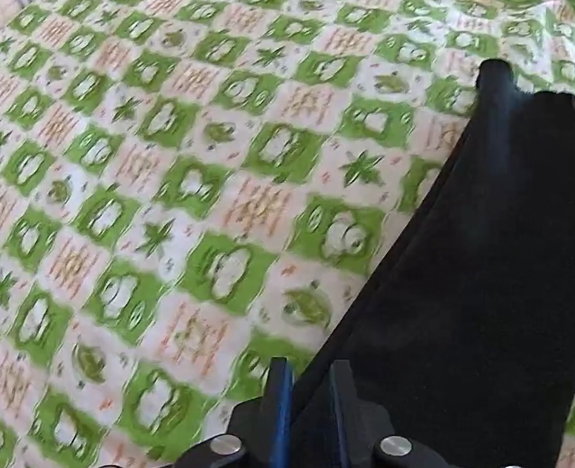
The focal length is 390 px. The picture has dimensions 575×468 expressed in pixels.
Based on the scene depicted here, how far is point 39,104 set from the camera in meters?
0.272

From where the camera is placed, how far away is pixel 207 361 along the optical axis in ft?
0.574

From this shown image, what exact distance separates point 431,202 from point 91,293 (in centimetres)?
19.1

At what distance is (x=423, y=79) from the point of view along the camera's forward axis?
0.243 m

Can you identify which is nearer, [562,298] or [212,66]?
[562,298]

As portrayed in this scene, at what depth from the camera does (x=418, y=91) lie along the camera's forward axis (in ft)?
0.777

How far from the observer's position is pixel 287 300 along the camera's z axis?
187 millimetres

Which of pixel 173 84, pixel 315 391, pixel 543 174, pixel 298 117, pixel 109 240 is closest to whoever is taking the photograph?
pixel 315 391

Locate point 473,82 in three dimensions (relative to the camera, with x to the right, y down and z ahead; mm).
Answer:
(128, -109, 236)

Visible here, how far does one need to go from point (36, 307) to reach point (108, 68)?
20.7 cm

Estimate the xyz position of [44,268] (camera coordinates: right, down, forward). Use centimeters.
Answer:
(-15.3, 1.8, 20.8)

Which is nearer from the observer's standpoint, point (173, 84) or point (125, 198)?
point (125, 198)

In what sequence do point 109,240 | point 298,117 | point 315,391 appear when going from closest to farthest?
point 315,391, point 109,240, point 298,117

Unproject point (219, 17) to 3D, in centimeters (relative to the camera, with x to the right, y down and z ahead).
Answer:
(-6.2, -19.3, 30.2)

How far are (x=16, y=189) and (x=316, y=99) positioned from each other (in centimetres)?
22.7

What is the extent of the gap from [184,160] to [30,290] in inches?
5.06

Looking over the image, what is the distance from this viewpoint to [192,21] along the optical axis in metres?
0.303

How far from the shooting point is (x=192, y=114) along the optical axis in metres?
0.259

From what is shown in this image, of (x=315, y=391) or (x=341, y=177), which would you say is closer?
(x=315, y=391)

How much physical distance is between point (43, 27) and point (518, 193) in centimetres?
43.9

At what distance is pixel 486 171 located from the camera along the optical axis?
0.188 metres

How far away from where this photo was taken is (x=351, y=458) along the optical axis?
0.233 ft
